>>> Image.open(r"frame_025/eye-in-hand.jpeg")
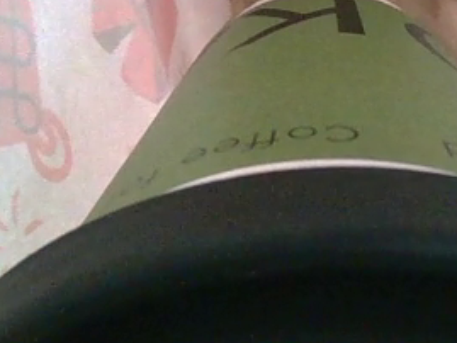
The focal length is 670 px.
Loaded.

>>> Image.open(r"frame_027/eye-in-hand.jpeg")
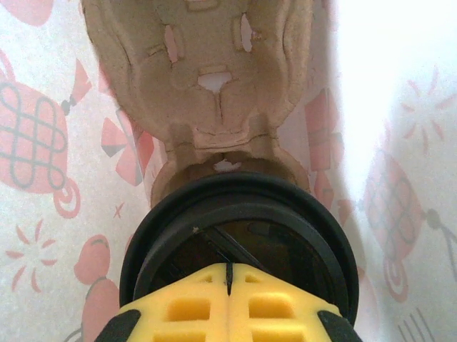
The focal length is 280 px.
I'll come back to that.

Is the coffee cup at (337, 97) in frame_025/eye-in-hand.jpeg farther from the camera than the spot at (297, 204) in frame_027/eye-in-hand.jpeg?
No.
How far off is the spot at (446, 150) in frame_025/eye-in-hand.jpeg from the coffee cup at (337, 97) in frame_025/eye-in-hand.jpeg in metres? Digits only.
0.016
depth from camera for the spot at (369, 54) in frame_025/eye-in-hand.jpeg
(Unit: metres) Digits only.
0.092
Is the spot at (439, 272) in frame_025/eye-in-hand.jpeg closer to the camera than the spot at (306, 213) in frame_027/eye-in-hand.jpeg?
Yes.
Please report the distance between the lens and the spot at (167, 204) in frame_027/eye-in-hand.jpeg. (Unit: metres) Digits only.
0.108
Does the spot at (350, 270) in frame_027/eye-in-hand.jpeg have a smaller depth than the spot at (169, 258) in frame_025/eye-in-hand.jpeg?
No.
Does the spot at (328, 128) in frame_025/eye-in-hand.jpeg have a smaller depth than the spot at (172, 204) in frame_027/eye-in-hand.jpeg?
Yes.
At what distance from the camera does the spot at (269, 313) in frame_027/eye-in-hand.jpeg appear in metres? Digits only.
0.072
